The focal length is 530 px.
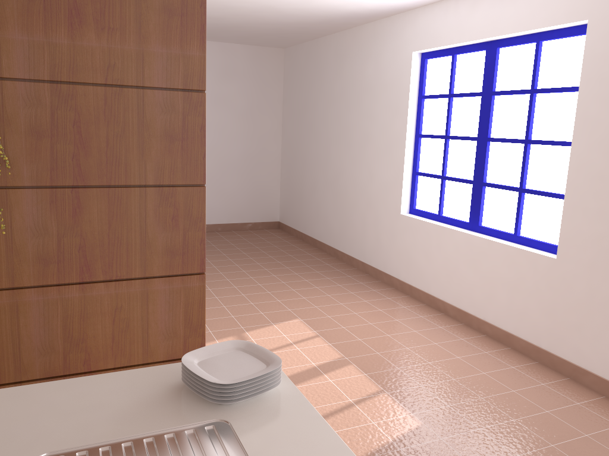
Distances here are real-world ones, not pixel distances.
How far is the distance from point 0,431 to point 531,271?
3219 millimetres

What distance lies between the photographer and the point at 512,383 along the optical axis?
125 inches

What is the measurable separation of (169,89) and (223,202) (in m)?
5.10

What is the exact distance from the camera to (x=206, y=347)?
1.44 m

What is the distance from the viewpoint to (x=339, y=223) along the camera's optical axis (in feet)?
19.6

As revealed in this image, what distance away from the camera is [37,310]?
213 centimetres

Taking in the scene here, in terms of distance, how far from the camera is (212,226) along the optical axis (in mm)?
7243

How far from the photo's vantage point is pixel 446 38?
418 centimetres

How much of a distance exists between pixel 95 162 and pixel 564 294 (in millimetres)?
2807

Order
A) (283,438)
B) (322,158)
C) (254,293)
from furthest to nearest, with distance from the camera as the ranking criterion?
(322,158), (254,293), (283,438)

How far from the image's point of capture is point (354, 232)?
5.65 metres

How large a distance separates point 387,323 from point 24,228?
9.03 ft

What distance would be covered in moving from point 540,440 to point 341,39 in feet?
14.7

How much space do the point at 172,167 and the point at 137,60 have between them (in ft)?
1.46

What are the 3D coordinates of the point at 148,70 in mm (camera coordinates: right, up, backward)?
(-630, 634, -2127)

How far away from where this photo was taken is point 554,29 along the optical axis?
11.1ft

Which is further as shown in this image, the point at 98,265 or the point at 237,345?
the point at 98,265

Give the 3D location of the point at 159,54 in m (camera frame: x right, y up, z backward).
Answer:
(-0.59, 0.70, -2.13)

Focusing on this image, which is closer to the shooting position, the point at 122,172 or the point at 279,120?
the point at 122,172

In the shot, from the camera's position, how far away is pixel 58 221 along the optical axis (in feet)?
6.87

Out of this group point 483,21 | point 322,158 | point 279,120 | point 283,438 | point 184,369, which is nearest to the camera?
point 283,438

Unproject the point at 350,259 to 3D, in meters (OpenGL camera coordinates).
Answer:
(0.50, -0.35, -5.74)

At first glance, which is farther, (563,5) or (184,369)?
(563,5)
